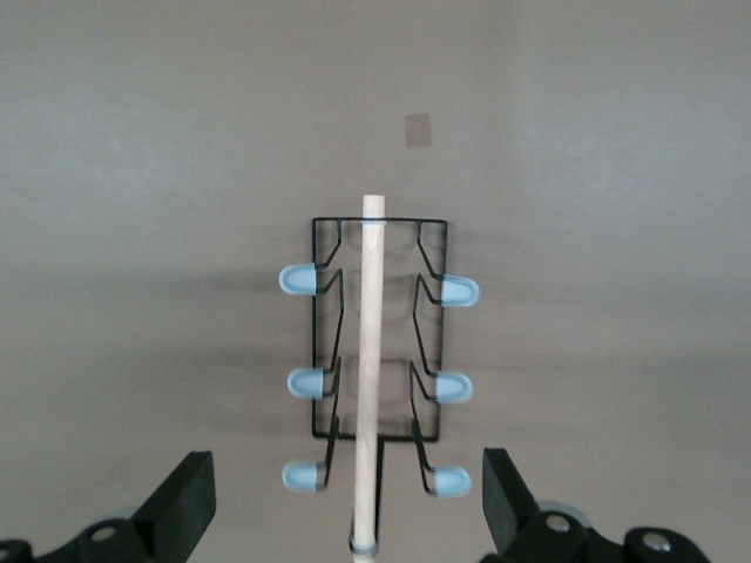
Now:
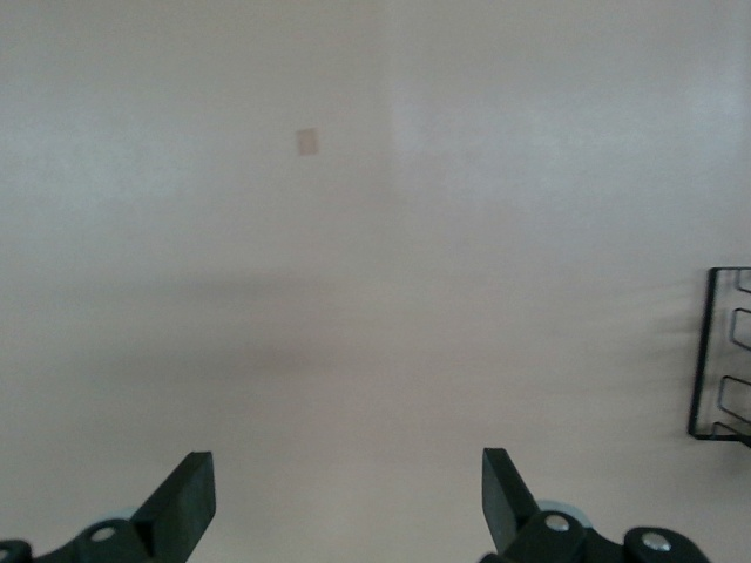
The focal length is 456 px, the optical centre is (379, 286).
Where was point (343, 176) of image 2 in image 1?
[459, 176]
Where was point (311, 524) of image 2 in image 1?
out of view
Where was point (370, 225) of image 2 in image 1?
[488, 239]
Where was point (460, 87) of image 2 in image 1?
[616, 72]
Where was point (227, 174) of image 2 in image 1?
[313, 165]
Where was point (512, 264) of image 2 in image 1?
[661, 296]
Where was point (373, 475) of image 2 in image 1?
[464, 547]
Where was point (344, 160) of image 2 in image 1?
[463, 155]
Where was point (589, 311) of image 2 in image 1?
out of view
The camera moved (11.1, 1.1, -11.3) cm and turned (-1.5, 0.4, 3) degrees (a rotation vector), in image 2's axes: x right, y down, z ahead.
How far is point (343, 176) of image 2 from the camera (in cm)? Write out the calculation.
Match in image 1: (459, 176)
Lens distortion: small
Corrected for the turn = (459, 176) rotated by (1.5, -0.4, -3) degrees = (450, 159)
Parallax in x = 450 - 343 = 107 px
Pixels from centre = 450 - 379 = 71 px
Depth = (focal length * move right - pixels from centre * move ahead) / parallax = (456 * 11.1 - 71 * (-11.3)) / 107 = (5061.6 - (-802.3)) / 107 = 5863.9 / 107 = 54.8 cm
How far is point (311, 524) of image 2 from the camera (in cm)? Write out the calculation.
Match in image 1: out of view, so can't triangulate
Estimated depth: about 63.1 cm
